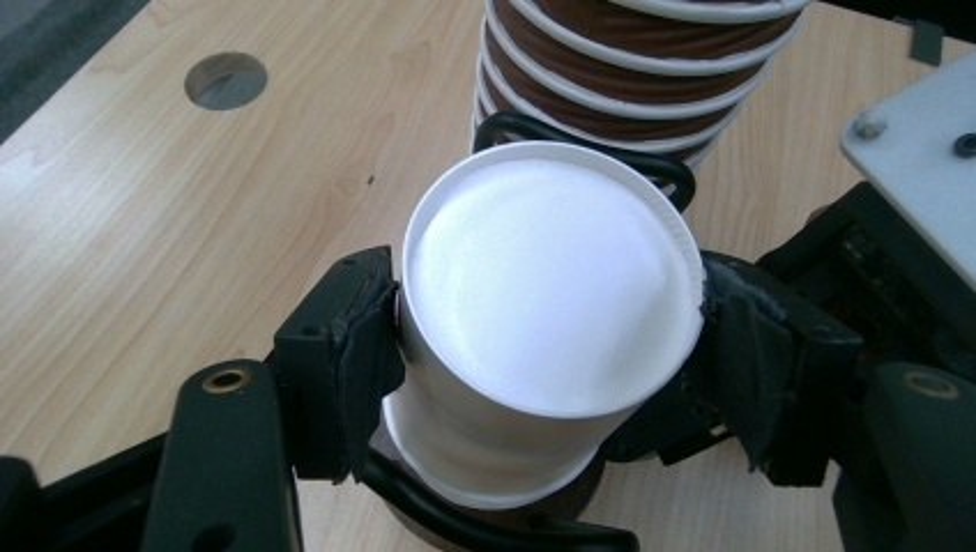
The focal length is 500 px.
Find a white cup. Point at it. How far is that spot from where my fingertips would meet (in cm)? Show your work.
Where the fingertips would meet: at (530, 309), depth ≈ 11.4 cm
White cup: at (553, 274), depth ≈ 9.3 cm
Ahead = object depth - fingertip depth = 9.3 - 11.4 = -2.1 cm
Right of the fingertips ≈ 0.3 cm
Down from the fingertips ≈ -0.8 cm
Distance = √(ahead² + right² + down²) = √((-2.1)² + 0.3² + (-0.8)²) = 2.3 cm
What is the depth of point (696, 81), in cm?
12.7
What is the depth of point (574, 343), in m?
0.09
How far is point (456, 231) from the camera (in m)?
0.10
